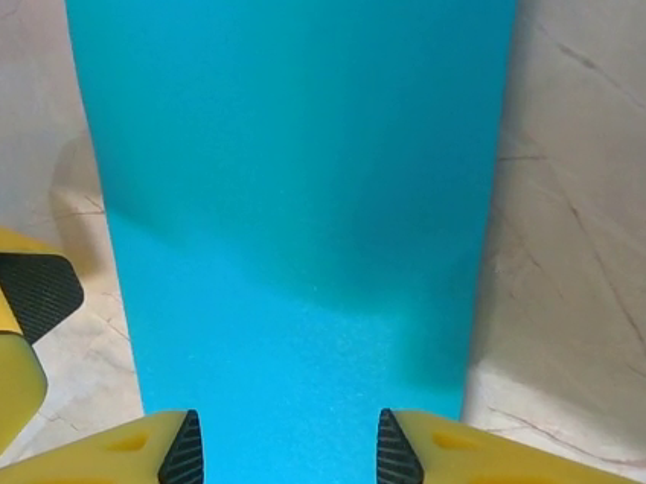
- the layered teal paper near (291,14) forward offset from the fingertips along the gripper's axis: 3 centimeters.
- shift to point the gripper at the layered teal paper near (291,14): Right: 0 centimeters, up: 6 centimeters.
